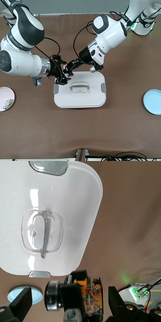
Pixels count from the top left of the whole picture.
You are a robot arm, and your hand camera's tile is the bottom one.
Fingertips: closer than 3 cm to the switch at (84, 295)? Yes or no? No
